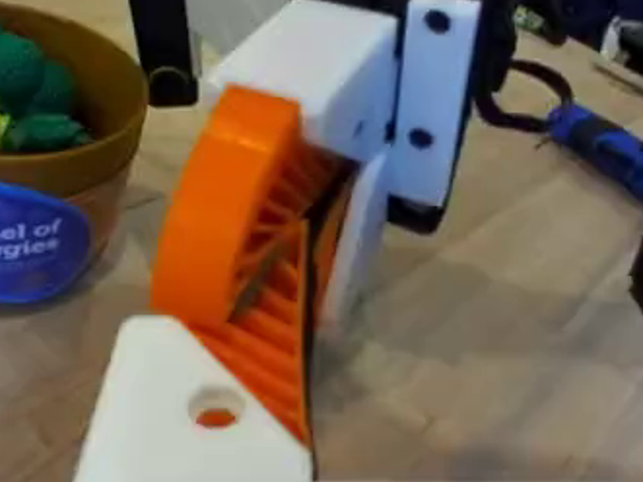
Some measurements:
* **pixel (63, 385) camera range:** 12.4 in
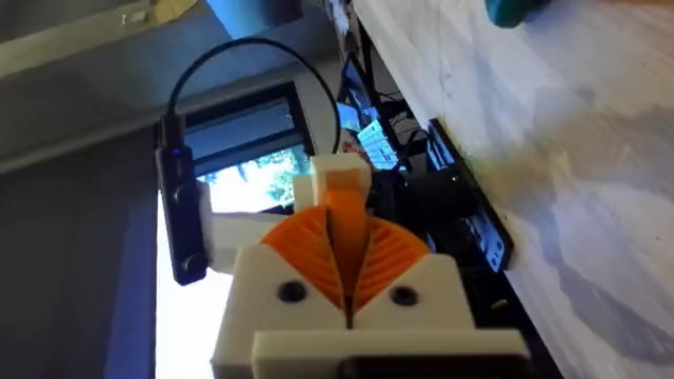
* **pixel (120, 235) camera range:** 53.0 in
